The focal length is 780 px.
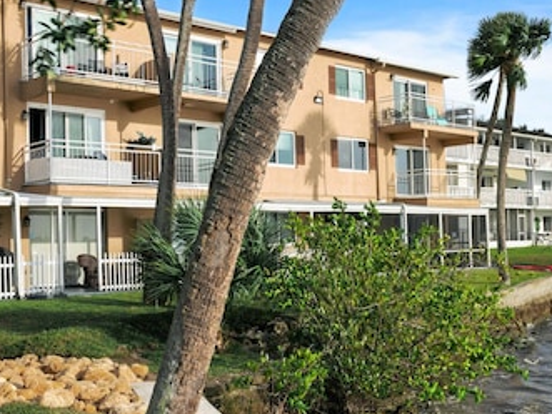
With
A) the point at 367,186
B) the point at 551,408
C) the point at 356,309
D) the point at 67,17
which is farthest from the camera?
the point at 367,186

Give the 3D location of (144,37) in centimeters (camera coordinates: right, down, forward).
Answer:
(-427, -548, 2494)

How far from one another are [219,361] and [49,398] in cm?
412

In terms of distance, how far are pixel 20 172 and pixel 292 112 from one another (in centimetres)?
1140

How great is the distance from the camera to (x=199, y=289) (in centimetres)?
429

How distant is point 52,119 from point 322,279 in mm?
14998

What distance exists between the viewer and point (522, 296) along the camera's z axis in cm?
2586

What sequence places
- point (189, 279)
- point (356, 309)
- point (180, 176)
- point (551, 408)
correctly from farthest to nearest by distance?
point (180, 176) → point (551, 408) → point (356, 309) → point (189, 279)

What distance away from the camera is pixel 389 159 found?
33.4m

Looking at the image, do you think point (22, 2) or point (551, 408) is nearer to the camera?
point (551, 408)

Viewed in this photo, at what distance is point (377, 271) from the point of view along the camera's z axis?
964 centimetres

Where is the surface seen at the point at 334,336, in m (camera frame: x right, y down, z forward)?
(0.69, 1.55, 9.42)

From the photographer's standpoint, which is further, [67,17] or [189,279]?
[67,17]

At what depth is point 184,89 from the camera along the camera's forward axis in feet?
80.7

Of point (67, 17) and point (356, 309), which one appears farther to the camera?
point (356, 309)

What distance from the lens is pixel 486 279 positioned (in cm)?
2667

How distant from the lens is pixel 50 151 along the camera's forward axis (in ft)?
70.1

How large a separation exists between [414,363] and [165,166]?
26.2 feet

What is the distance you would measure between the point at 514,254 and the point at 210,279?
40.1 meters

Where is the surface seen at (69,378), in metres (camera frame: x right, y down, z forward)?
(-2.37, 1.96, 8.69)

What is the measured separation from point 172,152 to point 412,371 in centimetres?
823

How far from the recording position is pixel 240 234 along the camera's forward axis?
4359 millimetres

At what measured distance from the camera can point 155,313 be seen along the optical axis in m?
12.9
